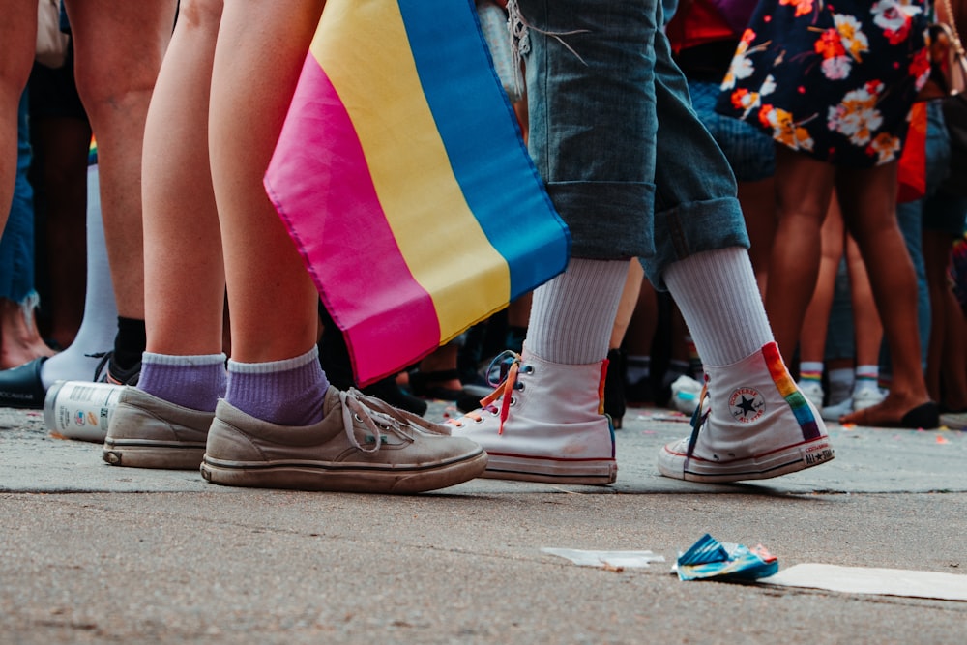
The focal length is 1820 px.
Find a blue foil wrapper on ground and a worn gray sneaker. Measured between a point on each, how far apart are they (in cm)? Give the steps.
Blue foil wrapper on ground: at (724, 561), depth ≈ 143.2 cm
Worn gray sneaker: at (338, 451), depth ≈ 178.2 cm
Difference across the image ≈ 33.8 cm
Depth difference = 178.2 − 143.2 = 35.0 cm
Distance = √(difference across the image² + depth difference²) = √(33.8² + 35.0²) = 48.7 cm
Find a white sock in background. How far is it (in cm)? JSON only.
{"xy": [93, 303], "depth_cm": 254.6}
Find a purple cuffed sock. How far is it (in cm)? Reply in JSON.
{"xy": [279, 389], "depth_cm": 177.2}
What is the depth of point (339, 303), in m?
1.594
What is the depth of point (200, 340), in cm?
192.4
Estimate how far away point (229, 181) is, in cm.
173.8
